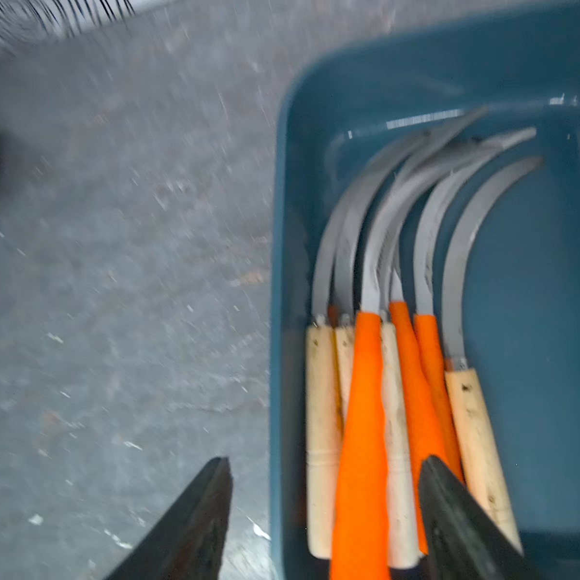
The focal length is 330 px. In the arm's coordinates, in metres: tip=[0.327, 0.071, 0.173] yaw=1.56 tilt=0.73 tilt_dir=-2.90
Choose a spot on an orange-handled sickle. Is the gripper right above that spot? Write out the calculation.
Orange-handled sickle: pixel (364, 401)
Where the gripper would land: (364, 427)
Gap right in the picture ≈ 0.000 m
Gap up in the picture ≈ 0.012 m
Picture right, in the arm's axes = (cos(yaw), sin(yaw)) = (cos(1.56), sin(1.56)) = (0.011, 1.000)
Picture up, in the arm's axes = (-sin(yaw), cos(yaw)) = (-1.000, 0.011)
Move = gap right × picture right + gap up × picture up = 0.000 × (0.011, 1.000) + 0.012 × (-1.000, 0.011) = (-0.012, 0.000) m
Target = tip + move = (0.327, 0.071) + (-0.012, 0.000) = (0.315, 0.071) m
Distance to move = √((-0.012)² + 0.000²) = 0.012 m
Lined up (within 0.02 m)? 0.012 < 0.02, so yes
